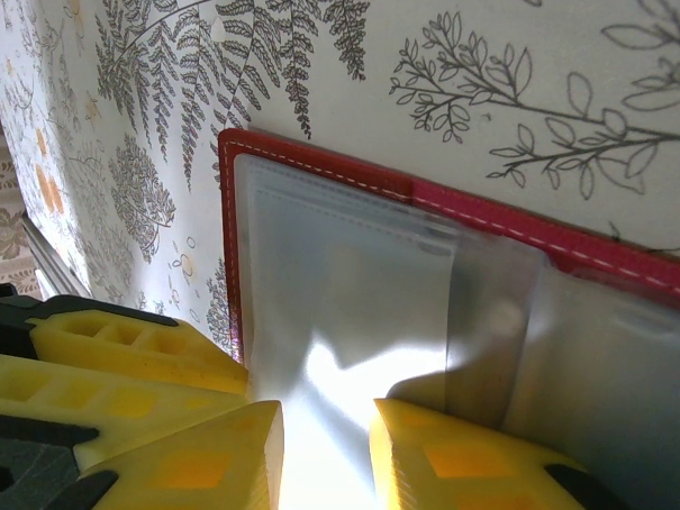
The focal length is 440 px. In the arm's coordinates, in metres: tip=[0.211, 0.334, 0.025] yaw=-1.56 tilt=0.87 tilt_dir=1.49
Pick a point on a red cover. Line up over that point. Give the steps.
Red cover: at (324, 171)
Where the gripper would land: (366, 398)
Error right in the image ≈ -0.013 m
Error up in the image ≈ 0.050 m
Image right, in the arm's axes = (cos(yaw), sin(yaw)) = (cos(-1.56), sin(-1.56)) = (0.011, -1.000)
Image up, in the arm's axes = (-sin(yaw), cos(yaw)) = (1.000, 0.011)
Move = error right × image right + error up × image up = -0.013 × (0.011, -1.000) + 0.050 × (1.000, 0.011) = (0.050, 0.014) m
New position = tip + move = (0.211, 0.334) + (0.050, 0.014) = (0.261, 0.348) m
Distance to move = √(0.050² + 0.014²) = 0.052 m
Lined up before moving (within 0.02 m)? 0.052 ≥ 0.02, so no
